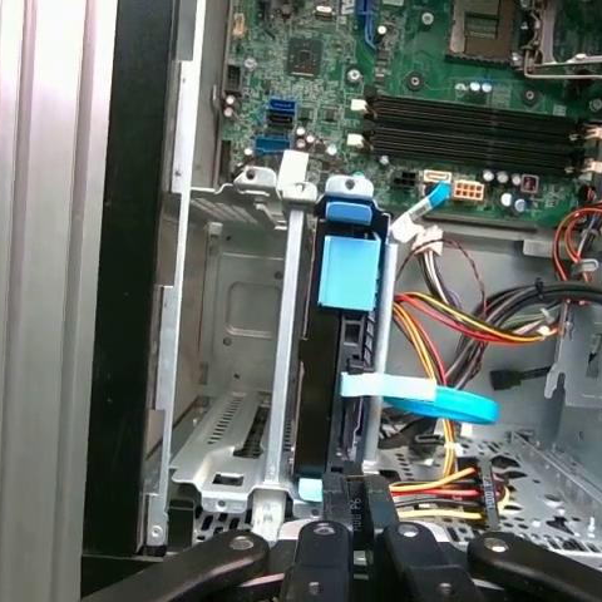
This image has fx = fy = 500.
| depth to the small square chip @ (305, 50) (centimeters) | 31.3 |
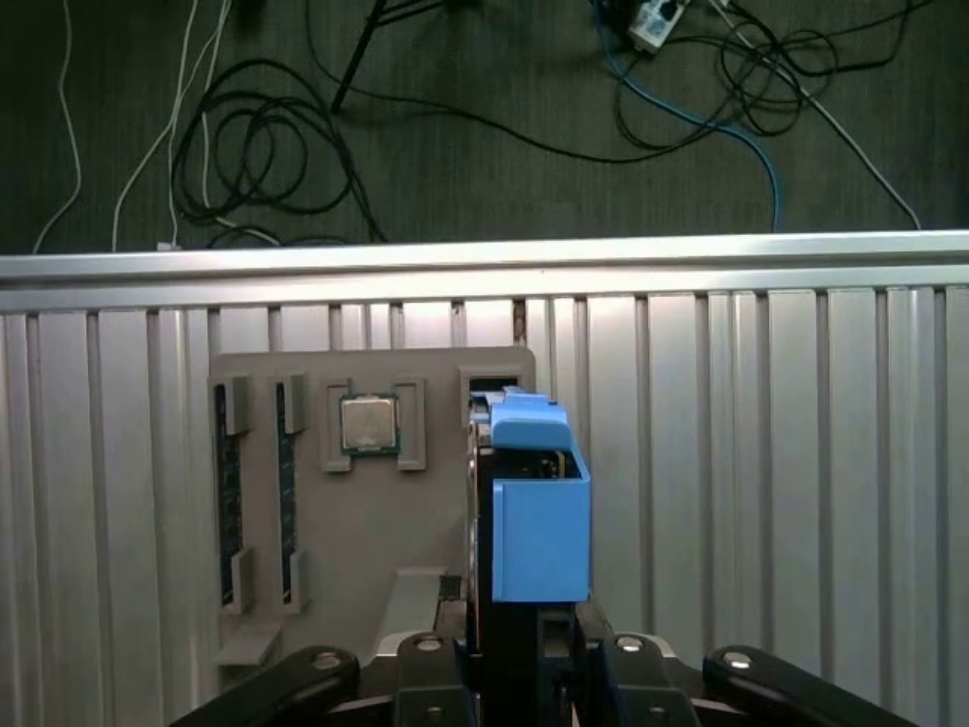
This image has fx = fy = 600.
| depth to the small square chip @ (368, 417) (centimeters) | 37.2 |
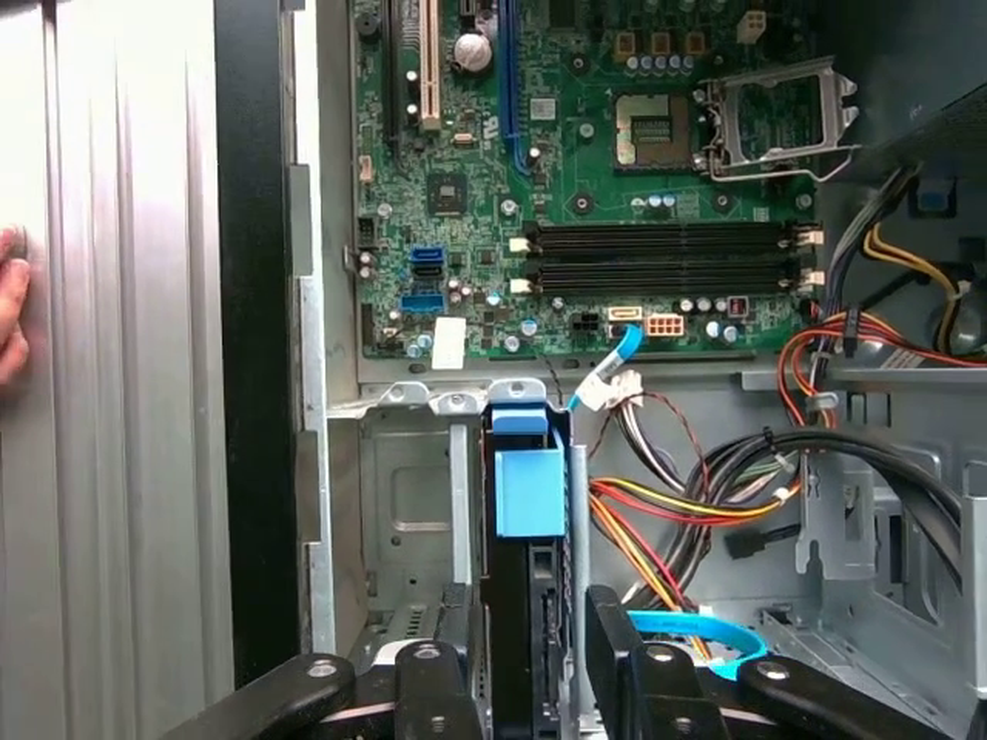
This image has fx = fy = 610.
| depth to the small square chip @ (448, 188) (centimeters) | 32.4 |
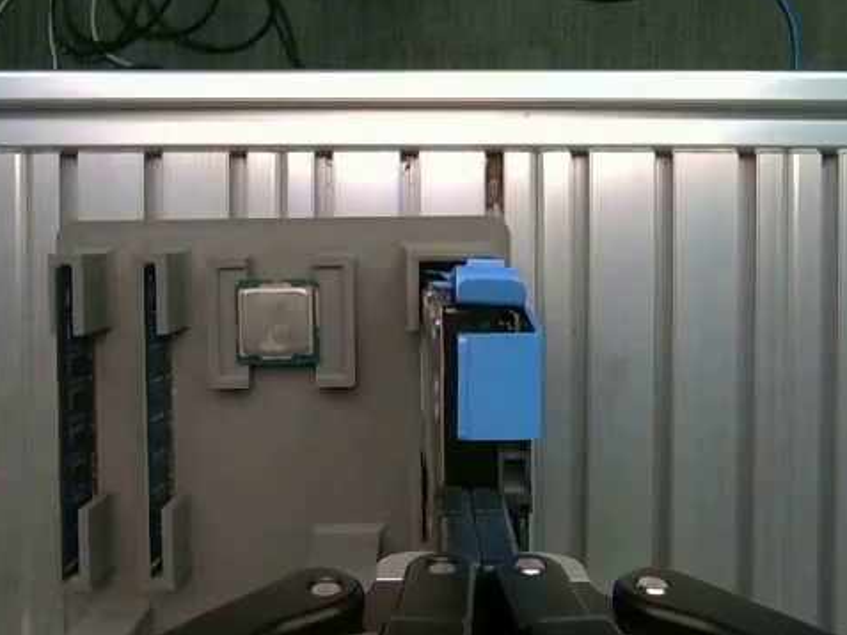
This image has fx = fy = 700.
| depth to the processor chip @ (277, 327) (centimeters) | 30.9 |
